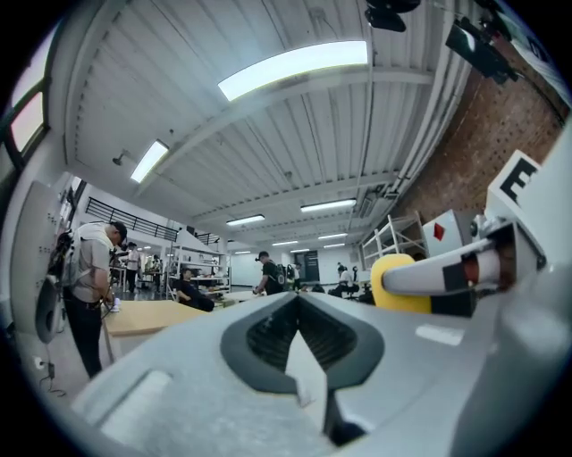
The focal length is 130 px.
Input: How far is point column 246, row 269 beyond point column 341, row 211 as seen from the camera? No need to be exact.
Output: 0.9 m
Input: How far is point column 220, row 206 beyond point column 309, row 208 as seen from the camera? No need to be exact.
Output: 0.4 m
Input: How far is point column 257, row 195 beyond point column 246, row 151 as seen from the camera? No need to be exact.
Output: 1.1 m
